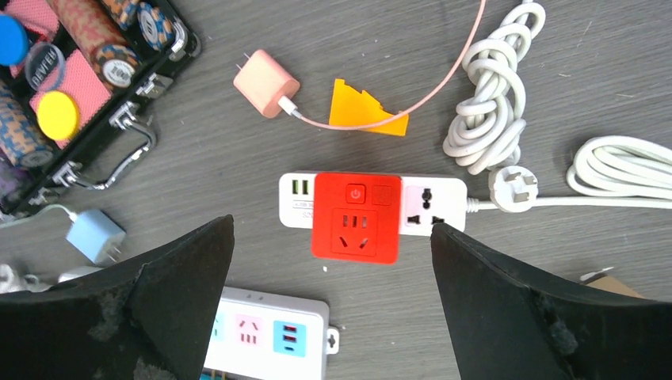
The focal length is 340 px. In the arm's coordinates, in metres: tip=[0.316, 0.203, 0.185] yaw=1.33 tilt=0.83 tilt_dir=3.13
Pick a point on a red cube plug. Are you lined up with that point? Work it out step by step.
Red cube plug: pixel (354, 215)
Spot straight below the gripper: (363, 206)
Offset right in the image ≈ -0.006 m
Offset up in the image ≈ -0.007 m
Image right, in the arm's axes = (cos(yaw), sin(yaw)) = (cos(1.33), sin(1.33)) = (0.238, 0.971)
Image up, in the arm's axes = (-sin(yaw), cos(yaw)) = (-0.971, 0.238)
Move = offset right × image right + offset up × image up = -0.006 × (0.238, 0.971) + (-0.007) × (-0.971, 0.238) = (0.005, -0.007) m
Goal = tip + move = (0.316, 0.203) + (0.005, -0.007) = (0.321, 0.196) m
Length of the move = √(0.005² + (-0.007)²) = 0.009 m
Lined up (within 0.02 m)? 0.009 < 0.02, so yes
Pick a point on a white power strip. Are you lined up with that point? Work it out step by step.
White power strip: pixel (431, 202)
Spot straight below the gripper: (363, 206)
Offset right in the image ≈ 0.045 m
Offset up in the image ≈ -0.003 m
Image right, in the arm's axes = (cos(yaw), sin(yaw)) = (cos(1.33), sin(1.33)) = (0.238, 0.971)
Image up, in the arm's axes = (-sin(yaw), cos(yaw)) = (-0.971, 0.238)
Move = offset right × image right + offset up × image up = 0.045 × (0.238, 0.971) + (-0.003) × (-0.971, 0.238) = (0.014, 0.043) m
Goal = tip + move = (0.316, 0.203) + (0.014, 0.043) = (0.330, 0.246) m
Length of the move = √(0.014² + 0.043²) = 0.045 m
Lined up (within 0.02 m)? 0.045 ≥ 0.02, so no
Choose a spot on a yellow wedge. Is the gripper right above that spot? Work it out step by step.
Yellow wedge: pixel (367, 113)
Spot straight below the gripper: (363, 206)
Offset right in the image ≈ -0.007 m
Offset up in the image ≈ 0.068 m
Image right, in the arm's axes = (cos(yaw), sin(yaw)) = (cos(1.33), sin(1.33)) = (0.238, 0.971)
Image up, in the arm's axes = (-sin(yaw), cos(yaw)) = (-0.971, 0.238)
Move = offset right × image right + offset up × image up = -0.007 × (0.238, 0.971) + 0.068 × (-0.971, 0.238) = (-0.068, 0.009) m
Goal = tip + move = (0.316, 0.203) + (-0.068, 0.009) = (0.248, 0.212) m
Length of the move = √((-0.068)² + 0.009²) = 0.069 m
Lined up (within 0.02 m)? 0.069 ≥ 0.02, so no
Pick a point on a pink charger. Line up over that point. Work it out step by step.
Pink charger: pixel (265, 83)
Spot straight below the gripper: (363, 206)
Offset right in the image ≈ -0.096 m
Offset up in the image ≈ 0.097 m
Image right, in the arm's axes = (cos(yaw), sin(yaw)) = (cos(1.33), sin(1.33)) = (0.238, 0.971)
Image up, in the arm's axes = (-sin(yaw), cos(yaw)) = (-0.971, 0.238)
Move = offset right × image right + offset up × image up = -0.096 × (0.238, 0.971) + 0.097 × (-0.971, 0.238) = (-0.117, -0.070) m
Goal = tip + move = (0.316, 0.203) + (-0.117, -0.070) = (0.199, 0.133) m
Length of the move = √((-0.117)² + (-0.070)²) = 0.136 m
Lined up before moving (within 0.02 m)? 0.136 ≥ 0.02, so no
